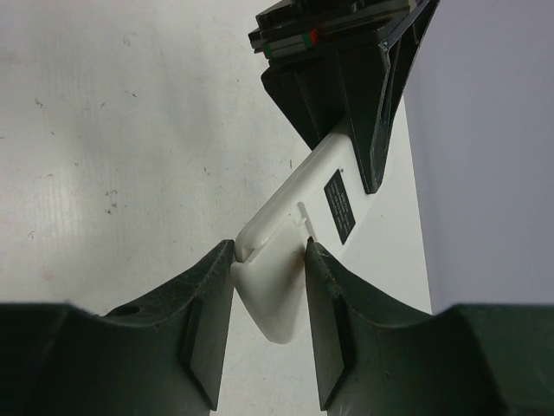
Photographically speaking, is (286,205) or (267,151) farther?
(267,151)

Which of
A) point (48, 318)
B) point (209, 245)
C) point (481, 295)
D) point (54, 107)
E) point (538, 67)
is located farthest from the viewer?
point (481, 295)

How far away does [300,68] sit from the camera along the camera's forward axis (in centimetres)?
17.5

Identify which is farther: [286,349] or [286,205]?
[286,349]

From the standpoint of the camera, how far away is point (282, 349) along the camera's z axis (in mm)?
403

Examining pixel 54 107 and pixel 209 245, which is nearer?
pixel 54 107

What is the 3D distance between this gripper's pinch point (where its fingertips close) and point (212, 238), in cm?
22.0

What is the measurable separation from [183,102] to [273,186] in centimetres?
14.5

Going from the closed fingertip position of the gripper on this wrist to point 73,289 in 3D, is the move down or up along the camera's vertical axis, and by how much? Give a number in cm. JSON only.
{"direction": "down", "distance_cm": 4.7}

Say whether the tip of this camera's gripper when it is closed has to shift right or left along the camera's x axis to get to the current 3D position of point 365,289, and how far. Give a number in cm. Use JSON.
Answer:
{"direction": "right", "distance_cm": 2.7}

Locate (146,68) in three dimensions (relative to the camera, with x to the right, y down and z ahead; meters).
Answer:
(-0.127, -0.138, 0.336)

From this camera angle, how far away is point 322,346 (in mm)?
99

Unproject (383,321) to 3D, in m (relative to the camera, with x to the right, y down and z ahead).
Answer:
(0.021, 0.022, 0.065)

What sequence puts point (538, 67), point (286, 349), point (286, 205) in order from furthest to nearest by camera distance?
point (538, 67)
point (286, 349)
point (286, 205)

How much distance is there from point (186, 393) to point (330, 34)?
0.152m

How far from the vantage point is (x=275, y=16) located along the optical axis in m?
0.169

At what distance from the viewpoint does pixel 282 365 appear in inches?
15.71

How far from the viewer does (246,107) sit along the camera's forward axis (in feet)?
1.364

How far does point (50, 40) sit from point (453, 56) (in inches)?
27.18

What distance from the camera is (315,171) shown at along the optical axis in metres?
0.156

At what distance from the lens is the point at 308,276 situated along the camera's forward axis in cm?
13.3

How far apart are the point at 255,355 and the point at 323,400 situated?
301 mm

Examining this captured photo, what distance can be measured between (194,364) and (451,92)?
2.480ft

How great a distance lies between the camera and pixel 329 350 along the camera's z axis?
0.087m

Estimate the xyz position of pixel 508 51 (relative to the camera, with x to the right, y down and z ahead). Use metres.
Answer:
(0.416, -0.277, 0.601)

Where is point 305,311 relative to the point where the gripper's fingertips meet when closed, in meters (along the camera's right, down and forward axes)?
(0.017, 0.029, 0.006)

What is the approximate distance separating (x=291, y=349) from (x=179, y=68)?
13.60 inches
